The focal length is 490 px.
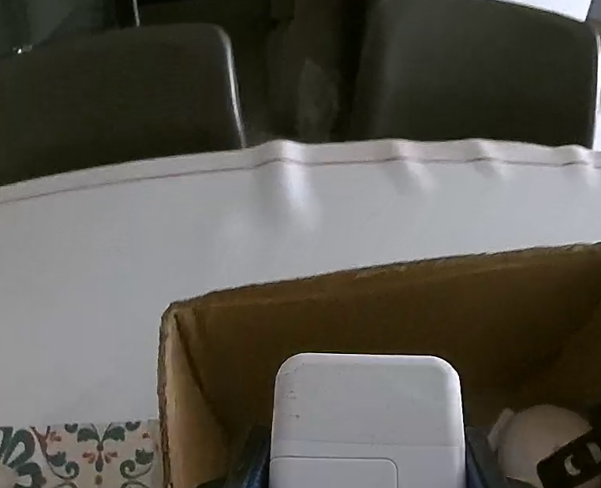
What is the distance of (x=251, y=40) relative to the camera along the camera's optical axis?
2315mm

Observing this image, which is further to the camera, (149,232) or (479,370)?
(149,232)

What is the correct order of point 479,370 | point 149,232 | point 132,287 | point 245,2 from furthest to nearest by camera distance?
point 245,2, point 149,232, point 132,287, point 479,370

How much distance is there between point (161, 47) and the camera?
508mm

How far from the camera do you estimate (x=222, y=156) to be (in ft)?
1.695

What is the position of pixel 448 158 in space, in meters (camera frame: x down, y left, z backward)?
(-0.098, -0.159, -0.512)

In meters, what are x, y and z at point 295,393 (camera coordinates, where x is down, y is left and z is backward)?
(0.033, 0.002, -0.105)

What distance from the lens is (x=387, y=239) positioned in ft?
1.414

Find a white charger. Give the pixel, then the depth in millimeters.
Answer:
(366,448), 96 millimeters

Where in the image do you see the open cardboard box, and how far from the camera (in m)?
[599, 287], 0.232 m

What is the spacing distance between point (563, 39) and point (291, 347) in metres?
0.675

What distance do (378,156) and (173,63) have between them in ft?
0.834

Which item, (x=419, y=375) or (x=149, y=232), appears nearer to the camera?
(x=419, y=375)

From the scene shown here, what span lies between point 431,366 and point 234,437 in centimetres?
22.0

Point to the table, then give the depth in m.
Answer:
(54, 271), 0.414 m

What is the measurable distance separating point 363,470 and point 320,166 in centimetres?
42.8

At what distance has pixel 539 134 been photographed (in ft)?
2.246

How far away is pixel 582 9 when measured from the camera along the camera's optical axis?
1206mm

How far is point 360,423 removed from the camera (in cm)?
10.0

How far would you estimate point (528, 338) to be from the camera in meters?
0.262
